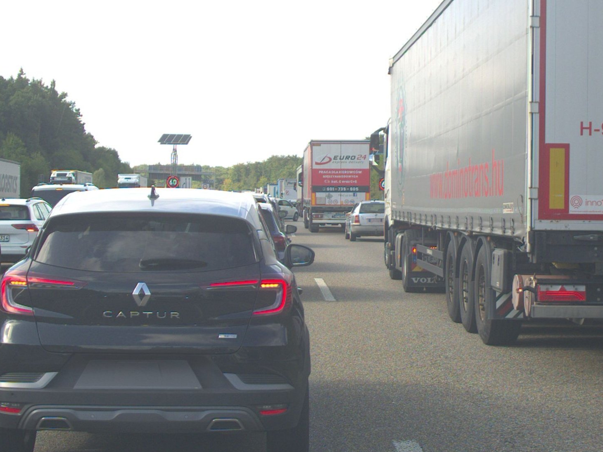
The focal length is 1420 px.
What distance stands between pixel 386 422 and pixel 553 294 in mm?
2420

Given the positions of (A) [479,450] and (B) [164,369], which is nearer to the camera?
(B) [164,369]

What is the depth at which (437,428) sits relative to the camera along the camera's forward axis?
9337 mm

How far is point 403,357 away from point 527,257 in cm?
151

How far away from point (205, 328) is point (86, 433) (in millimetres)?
784

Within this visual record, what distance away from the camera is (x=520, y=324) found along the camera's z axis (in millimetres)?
13964

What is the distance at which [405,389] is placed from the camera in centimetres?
1126

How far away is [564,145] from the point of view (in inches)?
443

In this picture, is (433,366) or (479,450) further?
(433,366)

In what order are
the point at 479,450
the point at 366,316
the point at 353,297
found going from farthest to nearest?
the point at 353,297 → the point at 366,316 → the point at 479,450

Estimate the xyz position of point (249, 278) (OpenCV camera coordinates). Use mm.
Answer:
(-267, 271, 7306)

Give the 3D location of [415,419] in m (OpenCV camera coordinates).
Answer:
(0.79, 1.33, 9.82)

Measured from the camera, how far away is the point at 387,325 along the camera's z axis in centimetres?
1671

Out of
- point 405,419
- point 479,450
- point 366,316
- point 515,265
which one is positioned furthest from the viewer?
point 366,316

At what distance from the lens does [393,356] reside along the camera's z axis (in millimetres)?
13459

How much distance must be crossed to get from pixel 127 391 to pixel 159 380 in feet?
0.55

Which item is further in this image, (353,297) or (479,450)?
(353,297)

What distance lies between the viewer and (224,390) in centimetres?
713

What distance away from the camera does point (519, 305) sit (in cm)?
1370

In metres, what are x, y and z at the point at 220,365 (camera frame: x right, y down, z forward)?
(-0.41, 0.70, 7.16)

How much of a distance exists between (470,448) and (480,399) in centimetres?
210

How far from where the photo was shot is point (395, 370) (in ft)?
40.8

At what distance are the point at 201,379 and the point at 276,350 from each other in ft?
1.40
